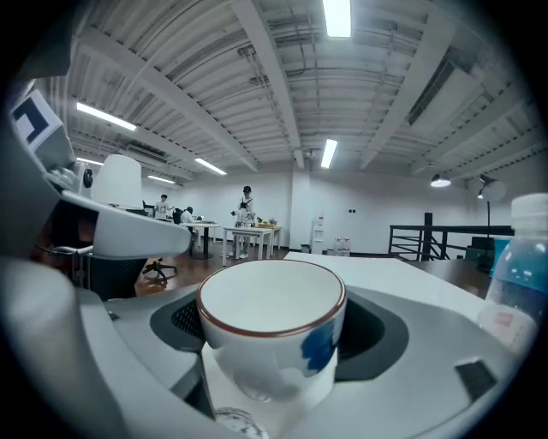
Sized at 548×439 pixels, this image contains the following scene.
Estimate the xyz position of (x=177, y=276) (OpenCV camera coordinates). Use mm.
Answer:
(-1423, 856, 1564)

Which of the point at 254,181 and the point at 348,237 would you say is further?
the point at 254,181

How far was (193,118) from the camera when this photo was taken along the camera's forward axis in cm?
171.7

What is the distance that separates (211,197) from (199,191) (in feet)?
2.29

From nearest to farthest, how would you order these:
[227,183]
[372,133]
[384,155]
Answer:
1. [372,133]
2. [384,155]
3. [227,183]

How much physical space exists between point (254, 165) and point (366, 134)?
321.3 cm

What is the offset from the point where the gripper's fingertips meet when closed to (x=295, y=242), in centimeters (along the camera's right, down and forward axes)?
(65.7, 63.3, 360.4)

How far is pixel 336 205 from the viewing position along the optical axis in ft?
11.38

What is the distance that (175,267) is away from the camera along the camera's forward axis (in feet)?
5.89

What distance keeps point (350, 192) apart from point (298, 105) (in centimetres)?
265.4

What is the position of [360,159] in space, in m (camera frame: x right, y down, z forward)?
(2.583, -1.760, 3.246)

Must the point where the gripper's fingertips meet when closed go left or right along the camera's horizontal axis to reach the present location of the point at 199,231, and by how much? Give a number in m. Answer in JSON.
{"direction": "left", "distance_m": 2.254}

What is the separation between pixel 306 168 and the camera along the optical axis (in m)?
3.64

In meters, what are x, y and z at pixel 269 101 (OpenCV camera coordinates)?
(-0.073, -1.974, 1.736)

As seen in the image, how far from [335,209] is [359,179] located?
1.16 meters

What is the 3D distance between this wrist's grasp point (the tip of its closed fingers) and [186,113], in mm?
2751

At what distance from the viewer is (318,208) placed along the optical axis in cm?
361.9

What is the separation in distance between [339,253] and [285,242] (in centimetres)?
161.9

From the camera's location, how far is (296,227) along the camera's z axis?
3.71 metres

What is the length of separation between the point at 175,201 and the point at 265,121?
215.05 inches

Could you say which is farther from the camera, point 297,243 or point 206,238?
point 297,243

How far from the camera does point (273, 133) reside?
2.64 metres

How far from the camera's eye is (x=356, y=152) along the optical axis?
293.7 centimetres

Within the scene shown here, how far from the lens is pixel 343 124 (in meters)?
2.07

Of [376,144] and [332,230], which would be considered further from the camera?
[332,230]

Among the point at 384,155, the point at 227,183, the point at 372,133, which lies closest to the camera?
the point at 372,133

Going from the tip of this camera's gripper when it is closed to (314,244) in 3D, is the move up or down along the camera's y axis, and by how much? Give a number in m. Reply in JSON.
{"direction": "down", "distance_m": 0.645}
